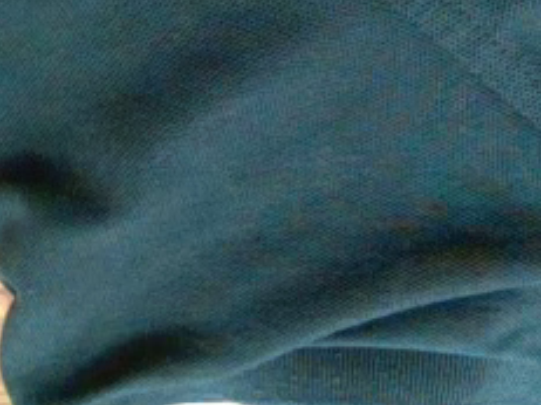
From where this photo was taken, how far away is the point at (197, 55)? I'd say 5.6 in.
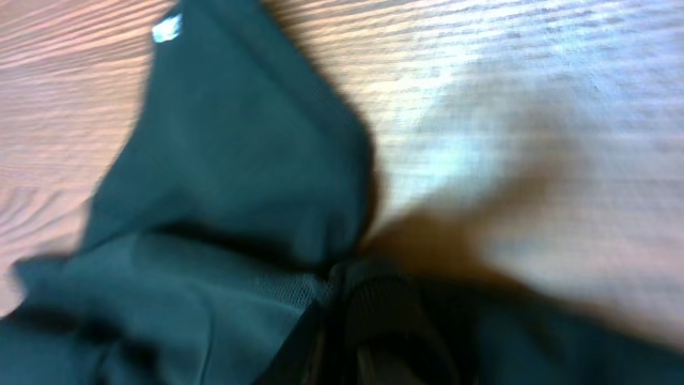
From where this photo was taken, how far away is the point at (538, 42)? I'd say 4.3 in.
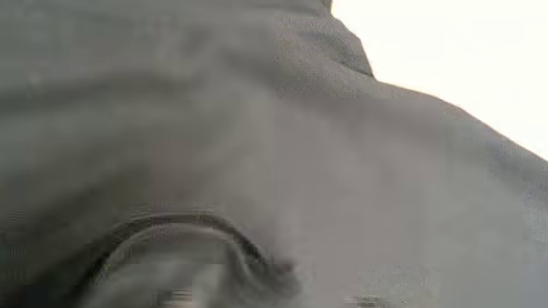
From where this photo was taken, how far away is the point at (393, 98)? I'd say 9.2 in.
